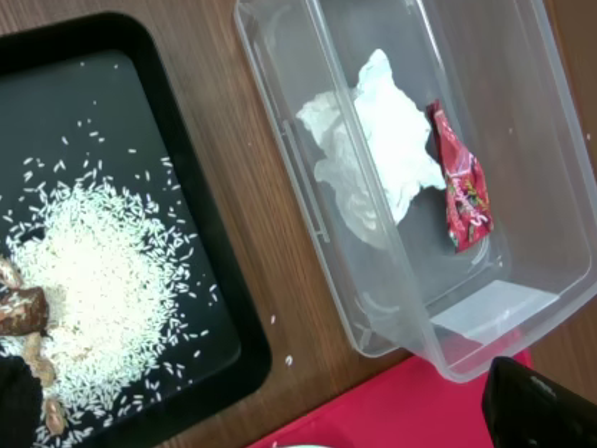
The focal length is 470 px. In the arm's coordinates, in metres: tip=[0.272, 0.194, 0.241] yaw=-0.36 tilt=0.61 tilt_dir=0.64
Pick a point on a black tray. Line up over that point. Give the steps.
Black tray: at (65, 79)
Where the gripper would land: (135, 277)
Offset right in the picture: about -0.051 m
Offset up in the picture: about 0.136 m
Picture right, in the arm's axes = (cos(yaw), sin(yaw)) = (cos(-0.36), sin(-0.36)) = (0.936, -0.352)
Picture up, in the arm's axes = (-sin(yaw), cos(yaw)) = (0.352, 0.936)
Move = offset right * picture right + offset up * picture up = -0.051 * (0.936, -0.352) + 0.136 * (0.352, 0.936) = (0.000, 0.145) m
New position = tip + move = (0.272, 0.194) + (0.000, 0.145) = (0.272, 0.339) m
Distance to move = sqrt(0.000^2 + 0.145^2) = 0.145 m
Lined up before moving (within 0.02 m)? 0.145 >= 0.02, so no
